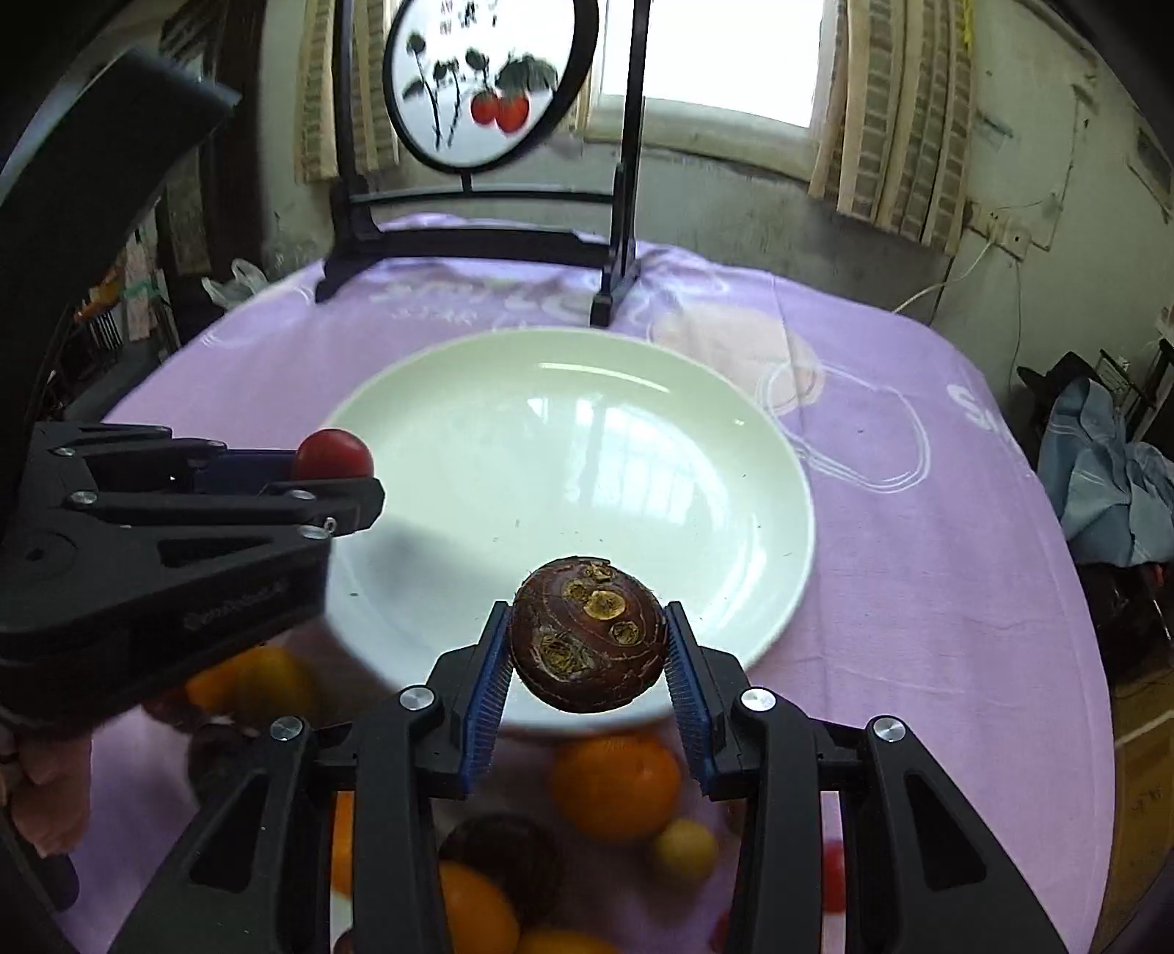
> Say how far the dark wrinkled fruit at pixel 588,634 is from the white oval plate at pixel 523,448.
Just about 16.9 cm.
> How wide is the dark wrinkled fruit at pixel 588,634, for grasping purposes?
Close to 3.8 cm.
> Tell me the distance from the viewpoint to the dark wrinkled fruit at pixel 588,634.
The dark wrinkled fruit at pixel 588,634 sits about 10.0 cm away.
